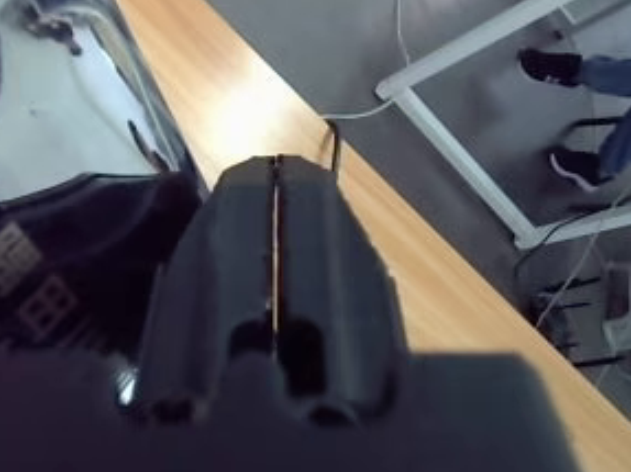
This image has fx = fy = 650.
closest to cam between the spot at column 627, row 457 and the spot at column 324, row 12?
The spot at column 627, row 457

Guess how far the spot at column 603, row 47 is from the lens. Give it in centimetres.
Approximately 294 centimeters

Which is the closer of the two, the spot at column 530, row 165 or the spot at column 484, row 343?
The spot at column 484, row 343

